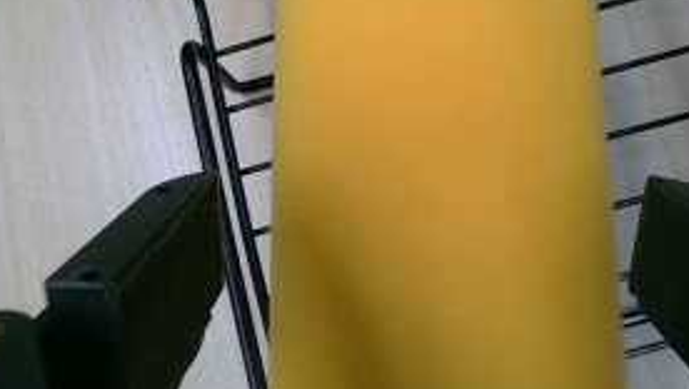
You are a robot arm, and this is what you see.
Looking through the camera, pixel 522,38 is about 10.6cm away.
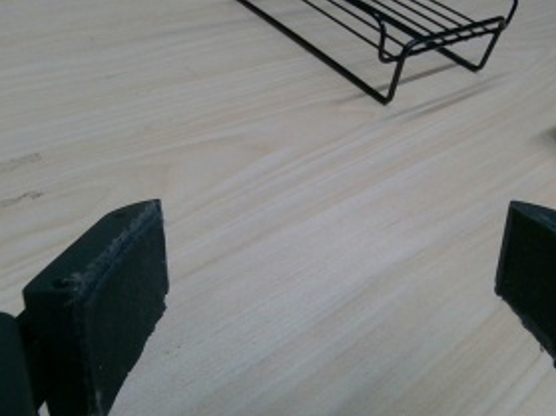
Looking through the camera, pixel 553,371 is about 16.3cm away.
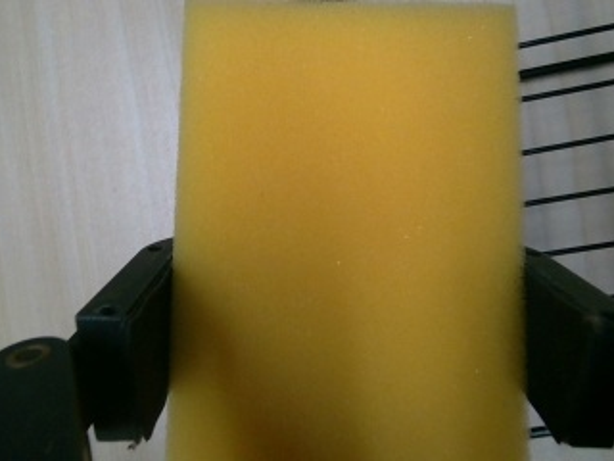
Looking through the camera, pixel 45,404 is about 5.2cm away.
